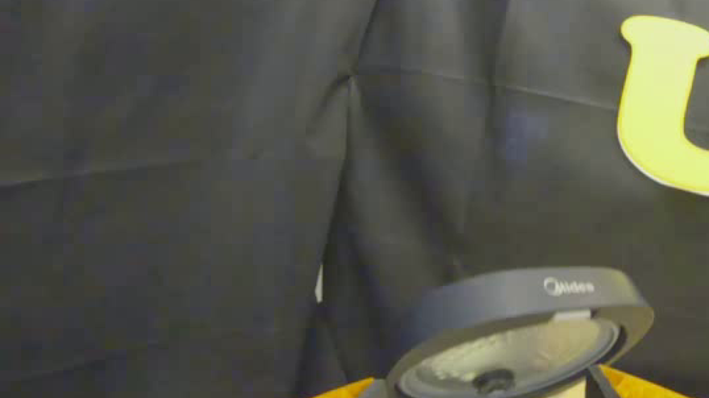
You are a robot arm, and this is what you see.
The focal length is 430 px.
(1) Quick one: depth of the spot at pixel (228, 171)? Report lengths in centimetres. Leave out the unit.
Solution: 79.6
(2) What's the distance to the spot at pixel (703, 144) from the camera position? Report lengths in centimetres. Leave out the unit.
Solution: 51.3
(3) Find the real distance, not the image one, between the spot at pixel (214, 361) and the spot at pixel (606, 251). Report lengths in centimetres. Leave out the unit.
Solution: 86.6
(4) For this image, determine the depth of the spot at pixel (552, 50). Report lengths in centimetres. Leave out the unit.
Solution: 66.5
